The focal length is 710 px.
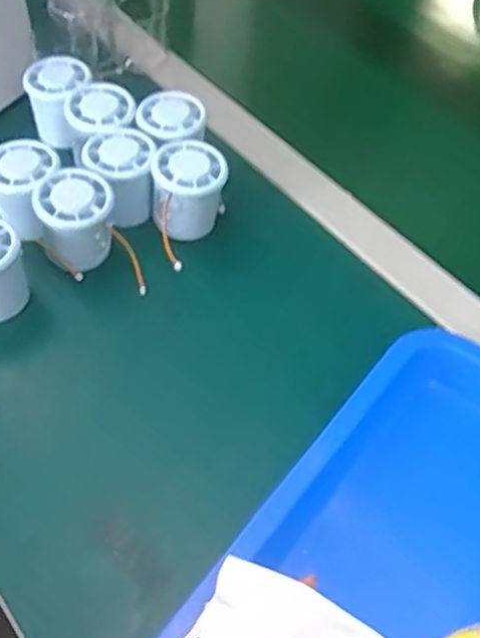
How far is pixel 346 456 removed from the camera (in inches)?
17.01

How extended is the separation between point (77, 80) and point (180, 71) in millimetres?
153

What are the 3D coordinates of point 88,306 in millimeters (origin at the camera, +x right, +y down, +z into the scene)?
(-114, -9, 531)

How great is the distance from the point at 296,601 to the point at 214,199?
1.131ft

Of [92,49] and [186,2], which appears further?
[186,2]

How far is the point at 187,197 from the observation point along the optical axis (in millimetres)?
536

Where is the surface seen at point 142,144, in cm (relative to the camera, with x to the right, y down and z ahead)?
(-7.7, -13.6, 55.8)

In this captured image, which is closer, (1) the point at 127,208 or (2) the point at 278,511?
(2) the point at 278,511

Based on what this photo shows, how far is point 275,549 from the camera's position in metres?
0.394

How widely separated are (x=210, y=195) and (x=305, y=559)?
0.920ft

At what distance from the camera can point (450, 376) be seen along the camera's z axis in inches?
18.80

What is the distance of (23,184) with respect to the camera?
20.91 inches

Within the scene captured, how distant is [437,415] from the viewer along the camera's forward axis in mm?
468

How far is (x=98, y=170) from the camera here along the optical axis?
53.4 centimetres

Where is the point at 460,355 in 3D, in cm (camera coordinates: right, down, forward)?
(14.9, 2.5, 48.2)

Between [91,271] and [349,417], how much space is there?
0.233m

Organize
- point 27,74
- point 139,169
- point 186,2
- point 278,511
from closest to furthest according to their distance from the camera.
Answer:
point 278,511 < point 139,169 < point 27,74 < point 186,2

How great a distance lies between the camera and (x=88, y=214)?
0.510m

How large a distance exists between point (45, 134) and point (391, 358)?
0.369m

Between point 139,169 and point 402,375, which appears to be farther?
point 139,169

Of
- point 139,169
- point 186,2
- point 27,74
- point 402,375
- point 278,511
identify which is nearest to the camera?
point 278,511

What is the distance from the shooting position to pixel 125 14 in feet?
2.363
